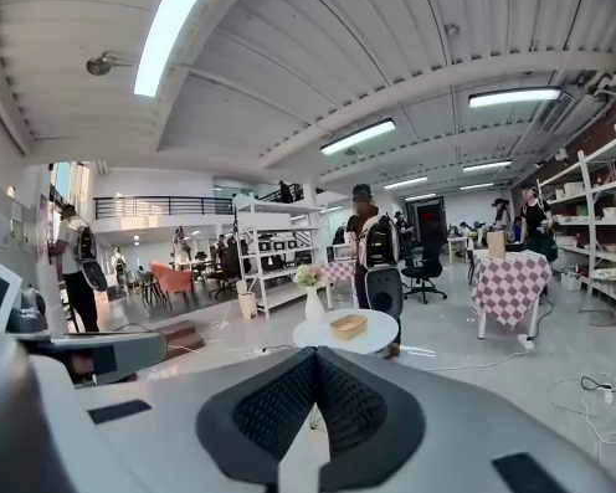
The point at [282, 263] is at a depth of 404 cm.
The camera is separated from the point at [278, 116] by 232 cm.
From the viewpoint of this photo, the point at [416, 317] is 202 cm away.
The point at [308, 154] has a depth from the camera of 352 cm.
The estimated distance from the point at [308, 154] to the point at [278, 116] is 127 cm.
